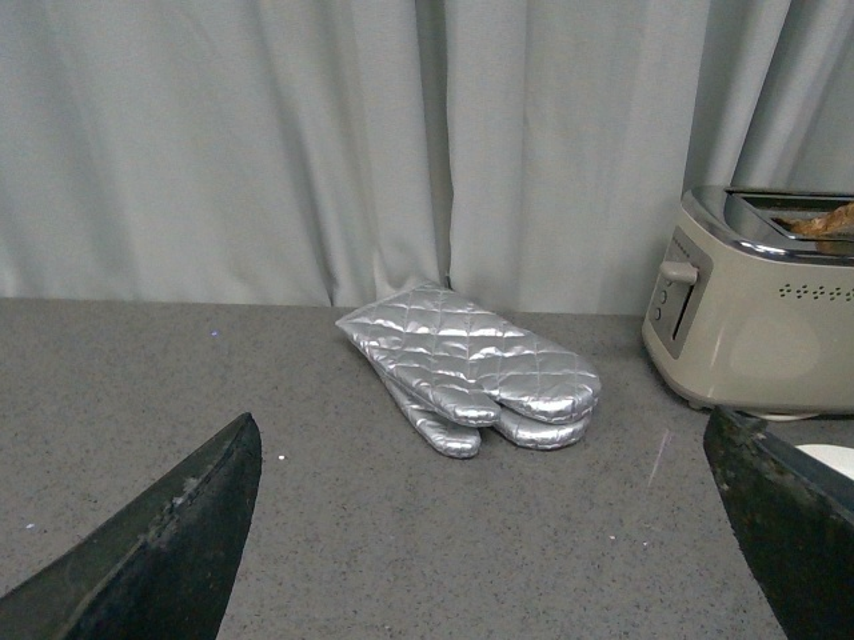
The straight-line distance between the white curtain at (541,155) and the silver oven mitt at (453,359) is 25cm.
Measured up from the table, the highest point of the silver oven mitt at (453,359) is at 5cm.
